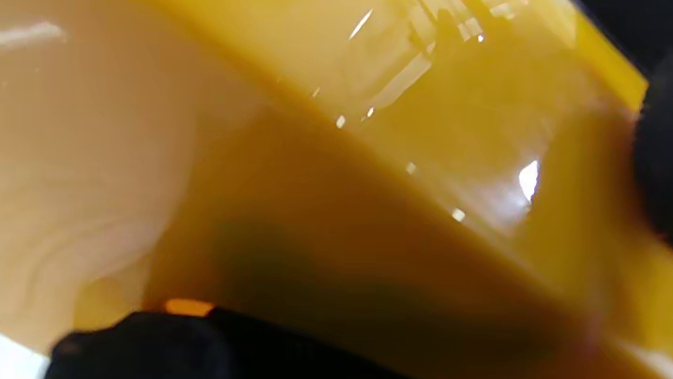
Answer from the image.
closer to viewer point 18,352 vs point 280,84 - Point 280,84
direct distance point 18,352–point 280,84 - 453 mm
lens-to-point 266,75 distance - 71 mm
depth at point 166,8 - 71 mm
